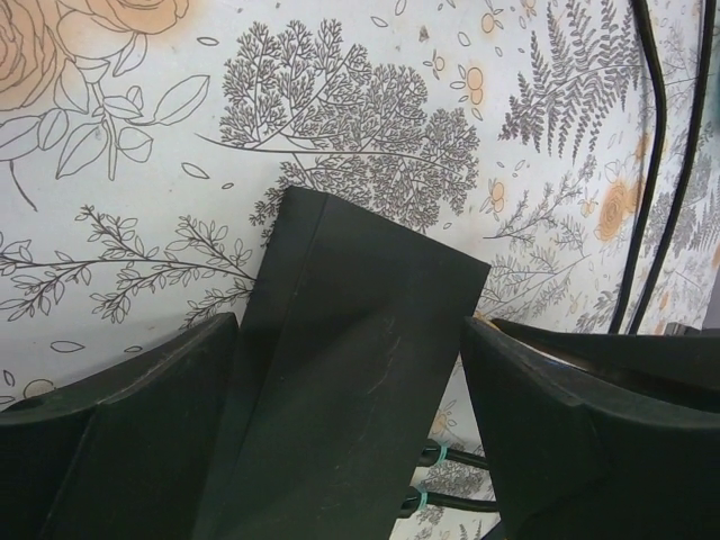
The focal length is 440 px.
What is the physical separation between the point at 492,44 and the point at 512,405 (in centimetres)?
17.0

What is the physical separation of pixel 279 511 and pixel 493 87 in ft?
0.666

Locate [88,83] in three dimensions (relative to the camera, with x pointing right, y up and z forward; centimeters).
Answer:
(-6.7, 4.9, 11.2)

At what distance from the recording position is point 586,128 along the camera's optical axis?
272 mm

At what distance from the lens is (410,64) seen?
17.4cm

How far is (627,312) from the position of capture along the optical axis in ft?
1.331

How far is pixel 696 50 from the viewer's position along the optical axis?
0.348m

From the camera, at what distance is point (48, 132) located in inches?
4.31

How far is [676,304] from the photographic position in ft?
1.657

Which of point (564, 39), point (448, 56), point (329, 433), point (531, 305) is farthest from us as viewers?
point (531, 305)

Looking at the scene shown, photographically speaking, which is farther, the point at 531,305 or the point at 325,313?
the point at 531,305

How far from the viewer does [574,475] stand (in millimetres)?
73

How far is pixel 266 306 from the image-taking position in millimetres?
146

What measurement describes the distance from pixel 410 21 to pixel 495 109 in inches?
2.65

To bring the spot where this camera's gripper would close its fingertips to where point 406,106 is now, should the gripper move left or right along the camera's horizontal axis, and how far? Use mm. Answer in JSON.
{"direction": "right", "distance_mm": 24}

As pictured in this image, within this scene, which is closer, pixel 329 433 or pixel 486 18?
pixel 329 433

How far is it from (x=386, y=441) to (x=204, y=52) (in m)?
0.156

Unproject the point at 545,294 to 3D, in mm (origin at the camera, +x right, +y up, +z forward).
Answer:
(130, -14, 296)

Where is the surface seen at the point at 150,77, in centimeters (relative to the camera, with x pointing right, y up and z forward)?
(-5.5, 5.4, 12.0)

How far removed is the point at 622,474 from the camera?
2.38 inches

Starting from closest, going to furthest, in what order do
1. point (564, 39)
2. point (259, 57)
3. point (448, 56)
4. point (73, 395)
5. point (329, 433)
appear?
point (73, 395) < point (259, 57) < point (329, 433) < point (448, 56) < point (564, 39)

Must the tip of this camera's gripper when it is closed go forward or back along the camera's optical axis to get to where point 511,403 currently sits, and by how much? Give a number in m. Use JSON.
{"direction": "back", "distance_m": 0.047}

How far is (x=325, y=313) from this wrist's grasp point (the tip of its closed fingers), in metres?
0.010

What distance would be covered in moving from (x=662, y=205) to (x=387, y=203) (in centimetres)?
33.5

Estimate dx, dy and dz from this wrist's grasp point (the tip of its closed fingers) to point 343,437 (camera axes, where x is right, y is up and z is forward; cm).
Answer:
(-0.1, -4.3, 1.6)
